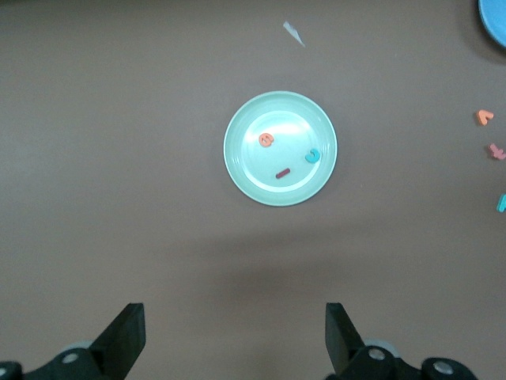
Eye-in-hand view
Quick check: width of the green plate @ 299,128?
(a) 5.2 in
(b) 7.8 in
b

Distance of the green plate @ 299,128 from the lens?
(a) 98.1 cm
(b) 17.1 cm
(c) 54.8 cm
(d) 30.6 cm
c

